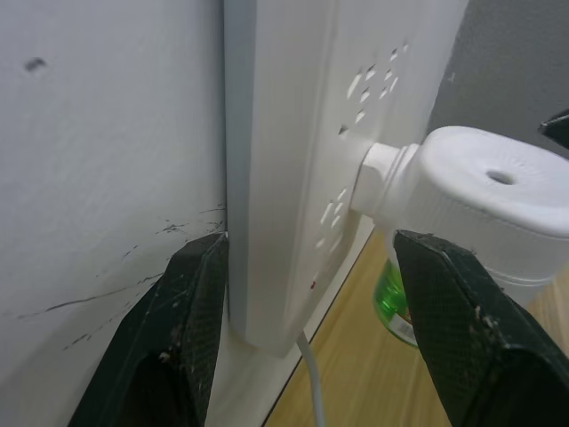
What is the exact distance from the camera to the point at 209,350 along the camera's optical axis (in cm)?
7.5

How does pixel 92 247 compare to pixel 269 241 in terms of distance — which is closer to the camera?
pixel 92 247

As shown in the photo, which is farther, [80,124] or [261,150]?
[261,150]

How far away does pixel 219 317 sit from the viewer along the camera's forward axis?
0.271ft

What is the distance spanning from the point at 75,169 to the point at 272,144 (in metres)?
0.045

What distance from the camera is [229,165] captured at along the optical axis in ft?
0.328

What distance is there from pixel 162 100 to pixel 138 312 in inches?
1.75

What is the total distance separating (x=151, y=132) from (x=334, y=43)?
0.044 m

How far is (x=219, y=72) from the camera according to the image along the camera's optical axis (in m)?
0.087

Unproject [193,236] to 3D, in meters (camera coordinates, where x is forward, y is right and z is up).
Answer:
(0.101, -0.026, -0.007)

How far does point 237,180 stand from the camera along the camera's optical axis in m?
0.100

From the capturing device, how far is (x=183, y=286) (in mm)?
69

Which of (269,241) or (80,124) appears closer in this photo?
(80,124)

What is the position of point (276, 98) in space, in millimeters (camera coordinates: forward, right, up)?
(83, -2, 27)

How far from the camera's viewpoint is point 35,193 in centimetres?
6.2

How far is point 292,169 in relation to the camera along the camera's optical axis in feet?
0.305

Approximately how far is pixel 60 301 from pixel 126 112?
4.2 centimetres

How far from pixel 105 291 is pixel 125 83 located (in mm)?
48

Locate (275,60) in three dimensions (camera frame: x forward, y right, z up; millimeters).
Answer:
(78, -2, 34)

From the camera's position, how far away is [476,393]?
63 mm

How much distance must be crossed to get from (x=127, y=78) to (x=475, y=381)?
8.7 centimetres
